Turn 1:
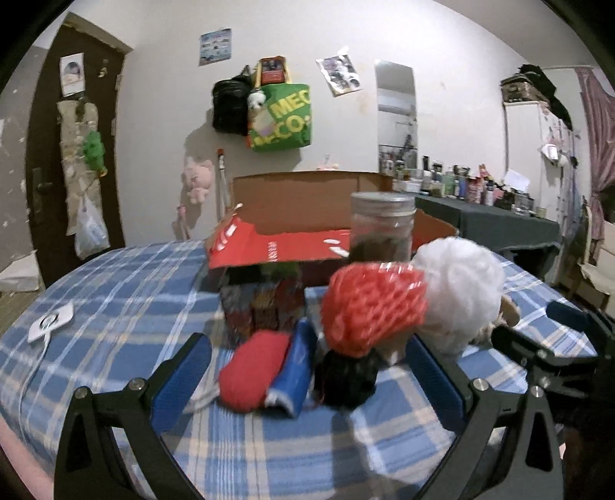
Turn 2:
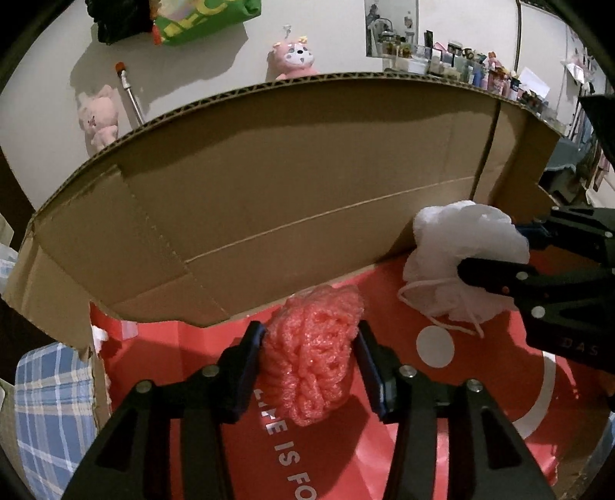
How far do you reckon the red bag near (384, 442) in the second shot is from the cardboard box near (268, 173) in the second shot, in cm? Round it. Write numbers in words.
Sixteen centimetres
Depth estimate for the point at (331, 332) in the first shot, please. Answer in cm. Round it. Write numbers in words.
Fourteen centimetres
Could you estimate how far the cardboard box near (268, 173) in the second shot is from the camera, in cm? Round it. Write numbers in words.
Nine centimetres
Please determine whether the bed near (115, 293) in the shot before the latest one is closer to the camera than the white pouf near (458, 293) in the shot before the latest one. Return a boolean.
False
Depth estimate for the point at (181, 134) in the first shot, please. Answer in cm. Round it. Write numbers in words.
One hundred twelve centimetres
